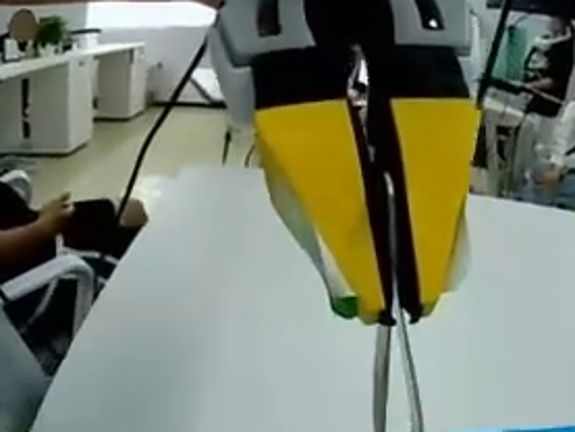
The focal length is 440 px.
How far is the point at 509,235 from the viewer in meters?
0.571

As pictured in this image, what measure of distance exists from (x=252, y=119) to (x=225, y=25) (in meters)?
0.032

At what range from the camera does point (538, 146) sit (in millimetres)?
1974

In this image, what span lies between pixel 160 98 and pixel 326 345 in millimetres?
4501

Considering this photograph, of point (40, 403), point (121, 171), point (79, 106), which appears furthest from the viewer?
point (79, 106)

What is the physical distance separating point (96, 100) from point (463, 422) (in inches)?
169.17

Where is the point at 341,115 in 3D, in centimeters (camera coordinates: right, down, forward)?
(1.1, -2.3, 9.6)

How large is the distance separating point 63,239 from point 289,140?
899 millimetres

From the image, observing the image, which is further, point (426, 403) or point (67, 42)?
point (67, 42)

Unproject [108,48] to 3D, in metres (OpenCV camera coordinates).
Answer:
(-1.662, -1.482, 3.502)

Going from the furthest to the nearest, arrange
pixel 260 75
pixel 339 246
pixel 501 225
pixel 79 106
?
pixel 79 106 → pixel 501 225 → pixel 260 75 → pixel 339 246

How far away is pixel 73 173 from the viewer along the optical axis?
2724 millimetres

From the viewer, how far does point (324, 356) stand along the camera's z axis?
330 mm

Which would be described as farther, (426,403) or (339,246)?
(426,403)

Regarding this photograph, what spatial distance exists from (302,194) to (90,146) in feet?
11.791

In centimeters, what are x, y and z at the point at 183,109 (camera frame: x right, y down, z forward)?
(-112.7, -111.8, 445.9)

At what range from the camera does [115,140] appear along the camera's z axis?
343.0cm

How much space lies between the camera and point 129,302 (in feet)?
1.230

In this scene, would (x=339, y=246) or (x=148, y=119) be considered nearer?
(x=339, y=246)

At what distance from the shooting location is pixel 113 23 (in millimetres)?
4117

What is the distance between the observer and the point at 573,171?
6.104 ft

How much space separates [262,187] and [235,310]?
11.60 inches

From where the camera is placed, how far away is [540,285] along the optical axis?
448mm
